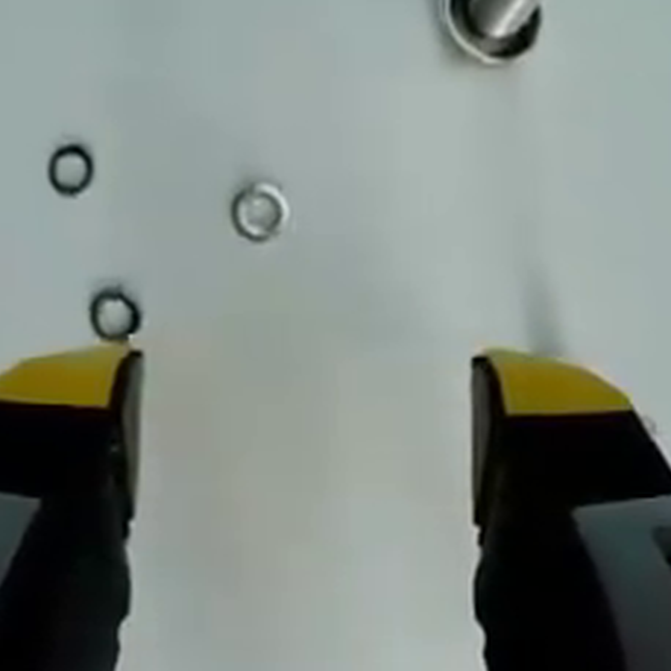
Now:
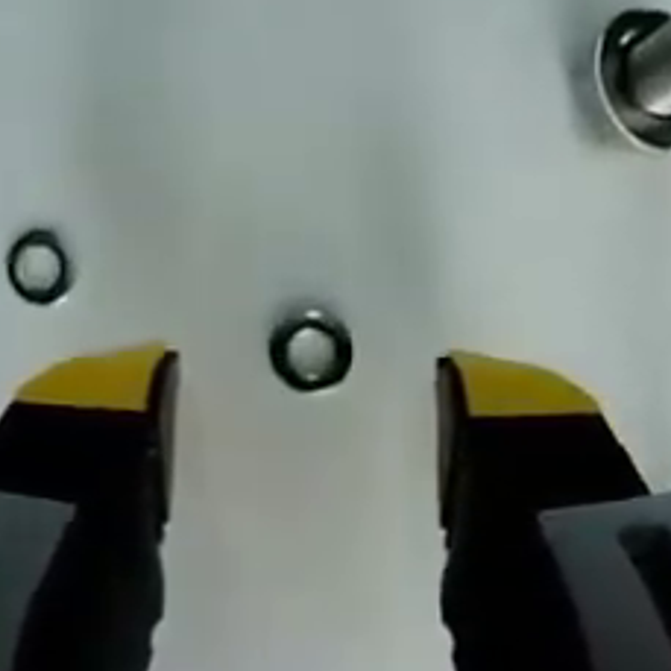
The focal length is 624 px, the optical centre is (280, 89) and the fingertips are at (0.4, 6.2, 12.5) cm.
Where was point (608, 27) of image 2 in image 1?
out of view
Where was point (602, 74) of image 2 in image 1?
[451, 8]
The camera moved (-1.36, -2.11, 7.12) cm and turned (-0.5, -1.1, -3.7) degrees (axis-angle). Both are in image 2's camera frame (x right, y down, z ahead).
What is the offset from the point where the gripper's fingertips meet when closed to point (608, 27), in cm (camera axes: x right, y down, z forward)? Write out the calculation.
In image 1: out of view, so can't triangulate
Estimated depth ≈ 13.5 cm
Right of the camera ≈ 7.9 cm
Down from the camera ≈ -1.5 cm
Offset = (right, down, depth) − fingertips = (7.9, -1.5, 13.5) − (0.4, 6.2, 12.5) = (7.5, -7.7, 1.0) cm
If I closed now, would that point be between the fingertips? no
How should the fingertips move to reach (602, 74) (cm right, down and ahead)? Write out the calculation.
In image 1: (451, 8)
Lens distortion: too large to triangulate
Estimated depth ≈ 13.2 cm
Right of the camera ≈ 7.5 cm
Down from the camera ≈ -0.3 cm
Offset = (right, down, depth) − fingertips = (7.5, -0.3, 13.2) − (0.4, 6.2, 12.5) = (7.1, -6.5, 0.7) cm
If I closed now, would that point be between the fingertips? no
